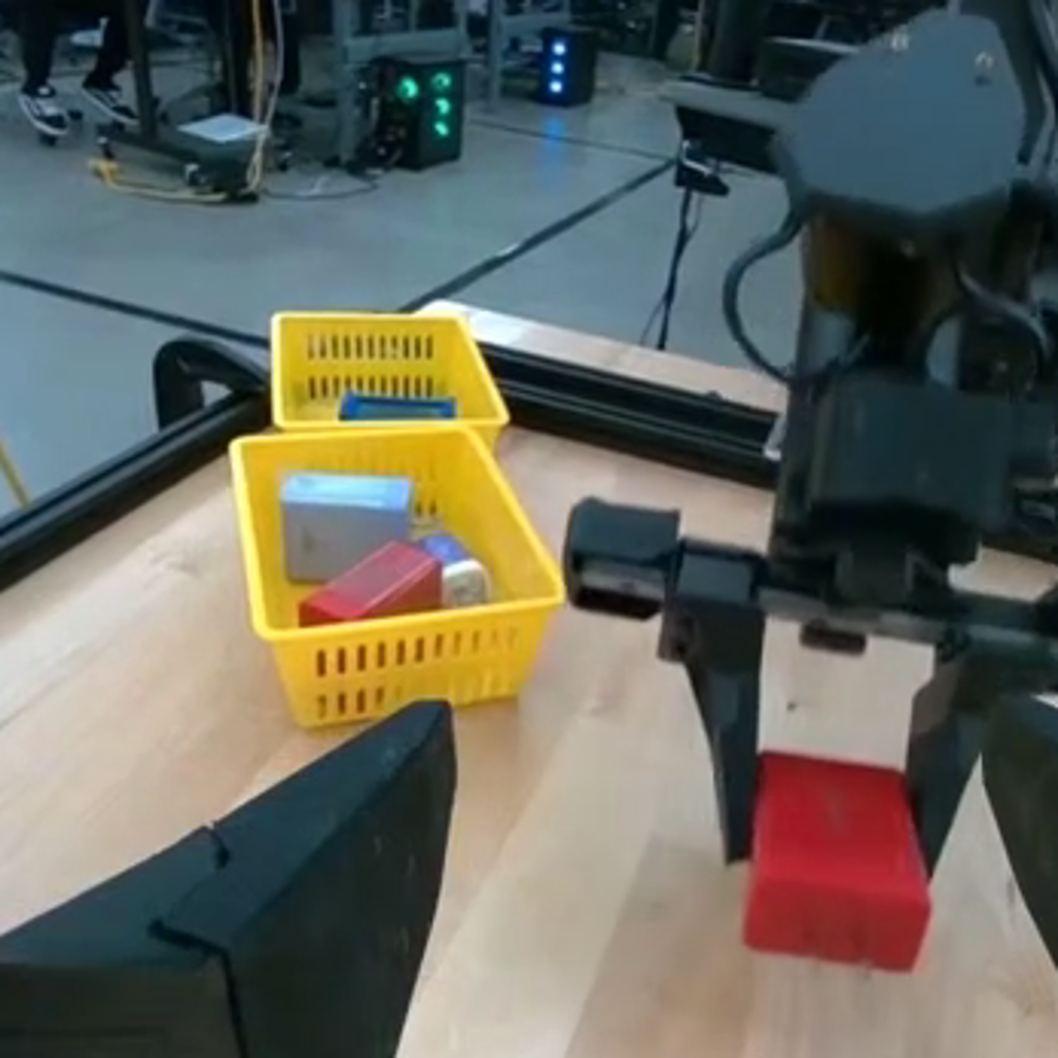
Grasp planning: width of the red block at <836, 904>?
4.4 centimetres
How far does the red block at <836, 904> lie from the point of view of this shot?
24.3 centimetres
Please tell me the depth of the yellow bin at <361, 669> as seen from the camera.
35.8 centimetres
